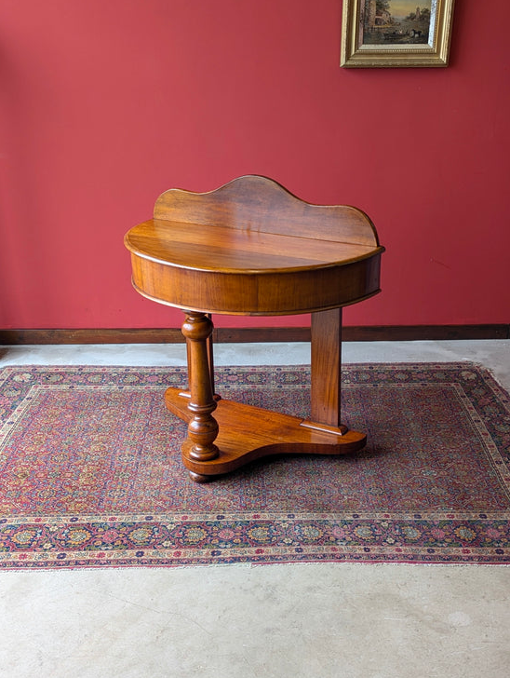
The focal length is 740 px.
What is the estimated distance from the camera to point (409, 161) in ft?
14.4

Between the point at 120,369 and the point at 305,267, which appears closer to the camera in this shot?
the point at 305,267

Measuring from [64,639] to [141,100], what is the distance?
3012 mm

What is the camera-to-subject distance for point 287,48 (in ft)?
13.6

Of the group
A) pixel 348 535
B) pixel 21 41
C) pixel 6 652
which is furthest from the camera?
pixel 21 41

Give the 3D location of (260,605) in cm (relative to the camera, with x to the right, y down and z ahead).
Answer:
(2, 91, 252)

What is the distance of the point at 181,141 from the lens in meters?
4.34

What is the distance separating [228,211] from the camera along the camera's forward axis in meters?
3.28

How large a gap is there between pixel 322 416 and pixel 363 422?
371 mm

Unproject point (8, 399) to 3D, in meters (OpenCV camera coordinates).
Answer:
(-1.34, 0.33, 3.98)

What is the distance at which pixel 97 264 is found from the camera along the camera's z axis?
15.0 ft

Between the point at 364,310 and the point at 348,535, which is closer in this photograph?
the point at 348,535

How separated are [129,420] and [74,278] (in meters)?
1.26

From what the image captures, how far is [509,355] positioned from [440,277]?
0.63 m

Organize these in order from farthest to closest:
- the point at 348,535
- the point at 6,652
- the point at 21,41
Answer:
1. the point at 21,41
2. the point at 348,535
3. the point at 6,652

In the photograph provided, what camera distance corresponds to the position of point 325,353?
335cm

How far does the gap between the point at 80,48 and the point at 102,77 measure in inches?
7.7

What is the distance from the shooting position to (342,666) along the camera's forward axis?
7.48 feet

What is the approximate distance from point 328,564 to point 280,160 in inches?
99.1

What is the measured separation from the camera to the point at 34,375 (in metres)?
4.26

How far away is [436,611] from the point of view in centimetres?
250

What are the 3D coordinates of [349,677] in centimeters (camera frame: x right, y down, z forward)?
(29, 102, 224)
